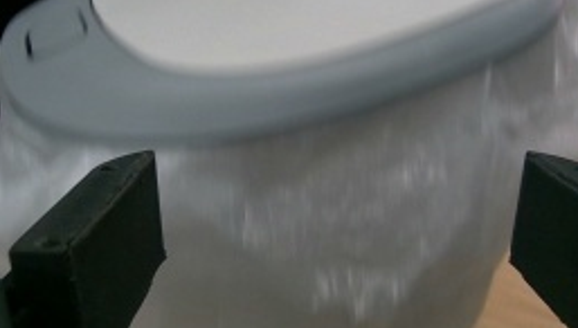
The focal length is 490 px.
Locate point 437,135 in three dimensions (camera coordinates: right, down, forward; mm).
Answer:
(42, -8, 137)

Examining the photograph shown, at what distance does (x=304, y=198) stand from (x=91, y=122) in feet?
0.19

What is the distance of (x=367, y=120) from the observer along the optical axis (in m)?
0.13

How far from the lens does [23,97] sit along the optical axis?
0.14 m

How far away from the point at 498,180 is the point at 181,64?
9.7 cm

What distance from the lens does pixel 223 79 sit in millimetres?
130

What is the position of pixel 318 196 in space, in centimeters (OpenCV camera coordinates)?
(0.8, 0.9, 13.2)

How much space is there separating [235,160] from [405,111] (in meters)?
0.05

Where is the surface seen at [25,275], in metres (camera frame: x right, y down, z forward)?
(-0.034, 0.014, 0.063)

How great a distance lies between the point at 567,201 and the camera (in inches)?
3.13

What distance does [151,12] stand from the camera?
17.8cm

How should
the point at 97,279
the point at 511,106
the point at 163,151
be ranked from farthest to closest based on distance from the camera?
1. the point at 511,106
2. the point at 163,151
3. the point at 97,279

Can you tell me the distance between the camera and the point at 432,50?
13.5cm

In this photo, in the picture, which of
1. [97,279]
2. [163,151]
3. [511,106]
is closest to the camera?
[97,279]

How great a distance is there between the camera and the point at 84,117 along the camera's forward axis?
129mm

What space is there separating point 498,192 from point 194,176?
86 mm

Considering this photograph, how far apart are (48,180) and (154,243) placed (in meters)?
0.05

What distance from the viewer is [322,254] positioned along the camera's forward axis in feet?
0.44

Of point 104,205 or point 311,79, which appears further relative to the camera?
point 311,79

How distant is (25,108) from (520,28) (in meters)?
0.15

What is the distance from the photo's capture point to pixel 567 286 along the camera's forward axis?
0.264 feet

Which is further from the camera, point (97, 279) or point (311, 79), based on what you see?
point (311, 79)
